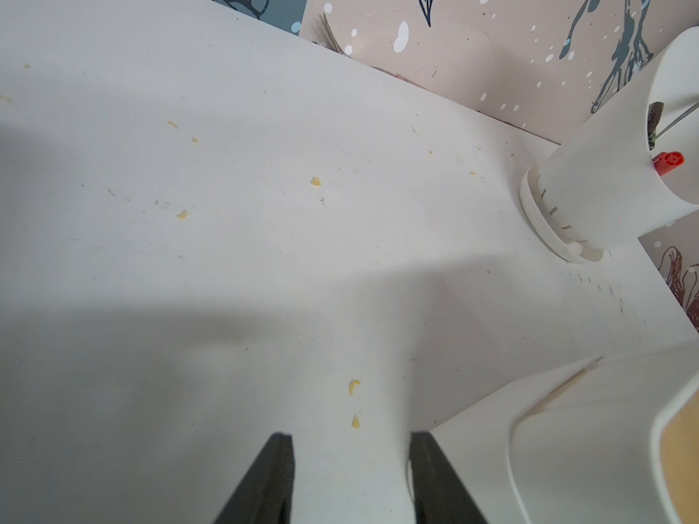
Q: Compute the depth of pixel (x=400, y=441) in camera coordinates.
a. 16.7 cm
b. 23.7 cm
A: a
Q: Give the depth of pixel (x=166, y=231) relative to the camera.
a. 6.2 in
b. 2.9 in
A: a
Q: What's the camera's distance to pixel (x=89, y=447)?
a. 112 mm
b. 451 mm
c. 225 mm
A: a
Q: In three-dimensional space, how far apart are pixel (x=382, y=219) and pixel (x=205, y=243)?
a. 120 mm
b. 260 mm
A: a
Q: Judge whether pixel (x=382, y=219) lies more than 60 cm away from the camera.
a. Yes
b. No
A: b
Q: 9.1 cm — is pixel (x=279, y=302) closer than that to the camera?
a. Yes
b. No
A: b
